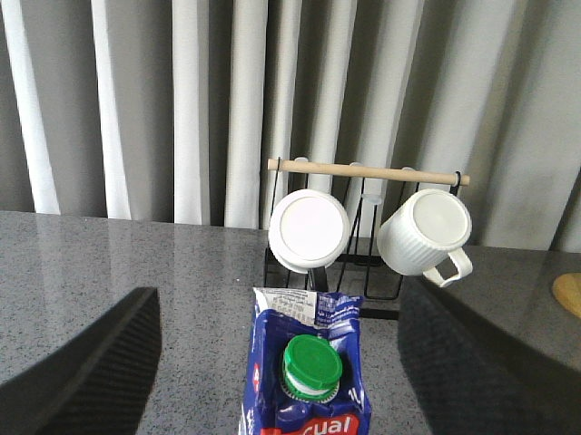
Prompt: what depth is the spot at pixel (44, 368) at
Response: 75mm

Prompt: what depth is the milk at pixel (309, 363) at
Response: 221mm

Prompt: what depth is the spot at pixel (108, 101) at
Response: 642mm

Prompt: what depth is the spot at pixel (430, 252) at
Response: 487mm

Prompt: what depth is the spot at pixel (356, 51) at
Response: 644mm

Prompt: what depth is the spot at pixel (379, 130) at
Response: 666mm

